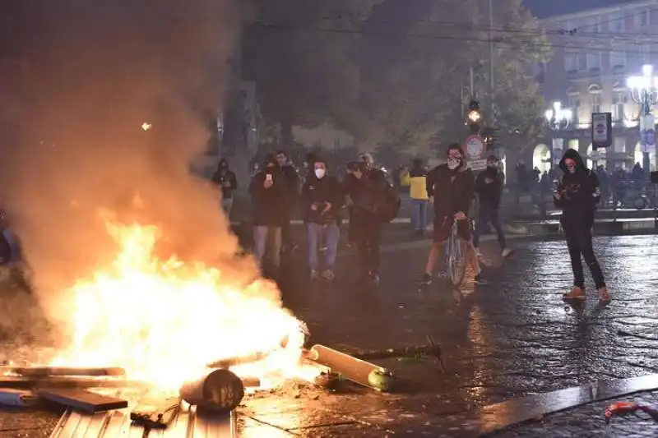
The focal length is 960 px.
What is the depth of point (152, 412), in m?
5.680
